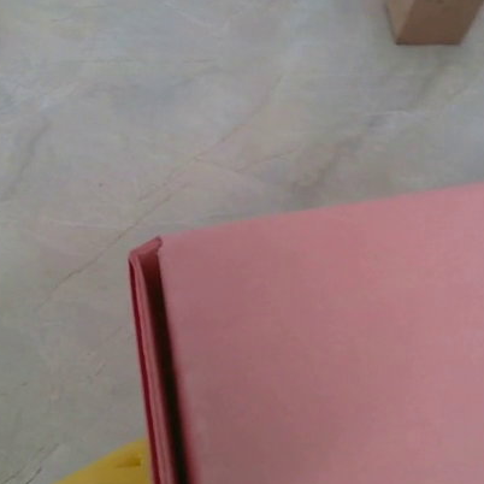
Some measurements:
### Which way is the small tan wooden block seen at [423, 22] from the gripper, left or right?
Right.

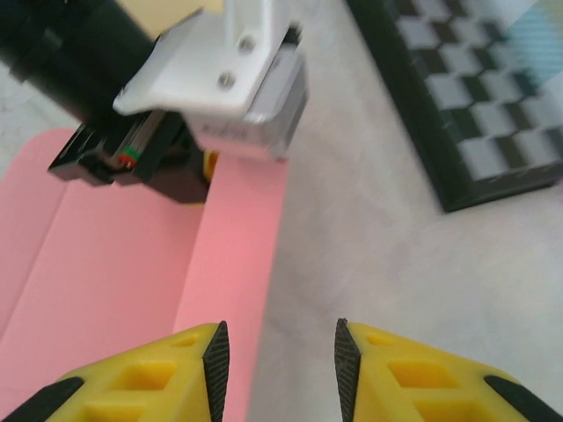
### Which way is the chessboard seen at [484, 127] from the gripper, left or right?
Right.

